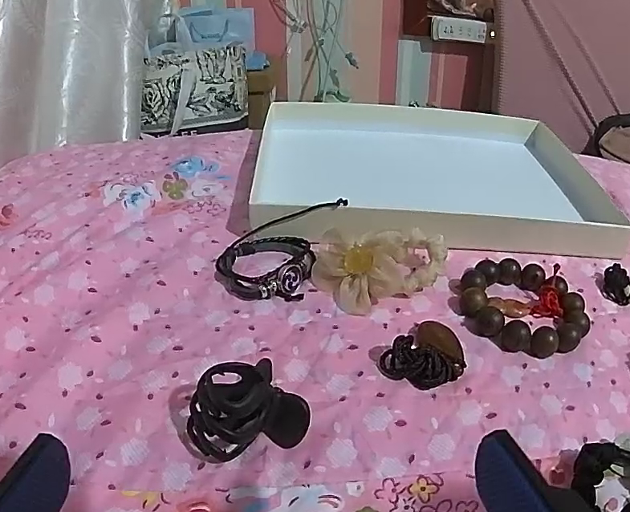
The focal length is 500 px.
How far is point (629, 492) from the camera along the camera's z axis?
20.3 cm

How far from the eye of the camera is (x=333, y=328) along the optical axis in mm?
305

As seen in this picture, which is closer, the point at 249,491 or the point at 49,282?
the point at 249,491

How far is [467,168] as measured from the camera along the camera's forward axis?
1.656 feet

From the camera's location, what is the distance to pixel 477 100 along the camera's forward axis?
1.295m

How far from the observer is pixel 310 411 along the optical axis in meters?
0.229

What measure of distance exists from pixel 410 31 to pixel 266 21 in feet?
1.214

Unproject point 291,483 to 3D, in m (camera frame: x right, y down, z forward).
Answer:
(-0.009, 0.106, 0.214)

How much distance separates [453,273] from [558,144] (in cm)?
26.7

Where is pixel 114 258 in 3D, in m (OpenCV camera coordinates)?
(-0.147, 0.000, 0.345)

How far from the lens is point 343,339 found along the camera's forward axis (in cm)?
29.7

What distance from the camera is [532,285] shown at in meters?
0.339

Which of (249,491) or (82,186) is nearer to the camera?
(249,491)

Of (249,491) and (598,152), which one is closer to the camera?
(249,491)

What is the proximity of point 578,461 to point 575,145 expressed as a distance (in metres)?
1.200

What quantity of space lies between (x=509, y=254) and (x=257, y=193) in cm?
20.9

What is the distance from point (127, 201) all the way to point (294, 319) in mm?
191

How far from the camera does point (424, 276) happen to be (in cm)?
32.7

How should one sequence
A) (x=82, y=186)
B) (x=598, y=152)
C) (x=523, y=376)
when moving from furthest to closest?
(x=598, y=152), (x=82, y=186), (x=523, y=376)

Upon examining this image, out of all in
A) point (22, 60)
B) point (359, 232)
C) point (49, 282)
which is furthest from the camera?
point (22, 60)

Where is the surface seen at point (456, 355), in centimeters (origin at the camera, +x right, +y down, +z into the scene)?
(8.3, 5.6, 27.8)

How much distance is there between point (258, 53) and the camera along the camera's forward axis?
3.730ft

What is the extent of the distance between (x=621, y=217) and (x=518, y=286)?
0.473 ft
